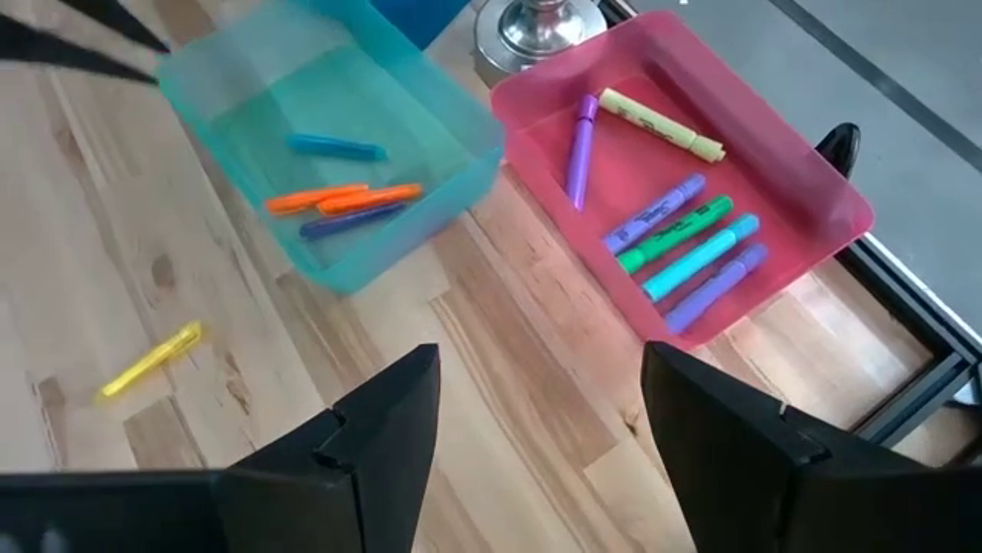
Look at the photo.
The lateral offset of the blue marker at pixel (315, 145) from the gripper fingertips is 7.0 in to the left.
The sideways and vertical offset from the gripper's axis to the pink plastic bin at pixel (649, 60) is 5.1 in to the right and 3.2 in up.
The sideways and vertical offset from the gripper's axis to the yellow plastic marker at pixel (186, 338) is 10.0 in to the left and 4.9 in down.
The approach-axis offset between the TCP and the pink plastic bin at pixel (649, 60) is 16.2 in.
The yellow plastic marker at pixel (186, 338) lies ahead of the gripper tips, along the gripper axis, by 9.6 in.
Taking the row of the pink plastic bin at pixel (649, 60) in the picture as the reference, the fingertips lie below it.
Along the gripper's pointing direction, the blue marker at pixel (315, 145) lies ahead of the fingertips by 14.5 in.
